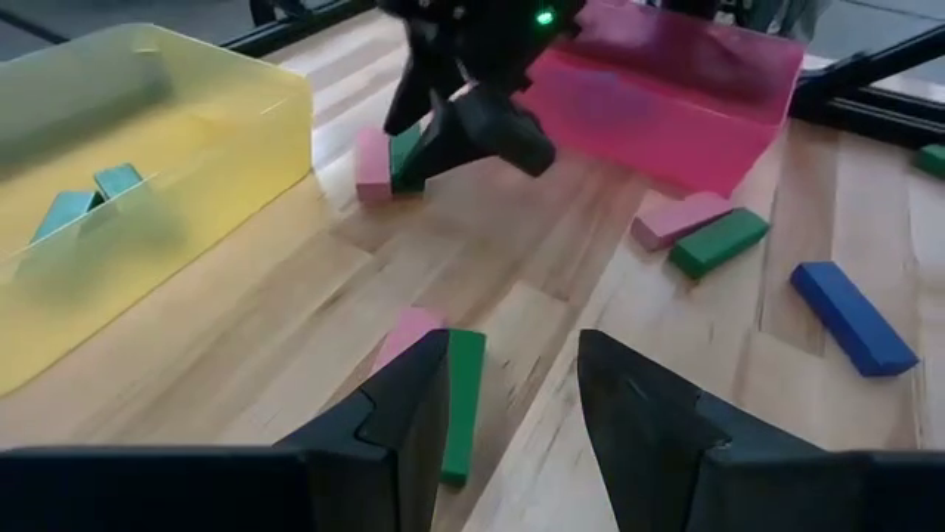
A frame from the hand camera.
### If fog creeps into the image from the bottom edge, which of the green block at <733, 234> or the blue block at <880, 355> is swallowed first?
the blue block

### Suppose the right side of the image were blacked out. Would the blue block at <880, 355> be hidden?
yes

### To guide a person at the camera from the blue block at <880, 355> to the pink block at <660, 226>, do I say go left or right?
left

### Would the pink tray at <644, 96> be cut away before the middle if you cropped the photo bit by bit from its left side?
no

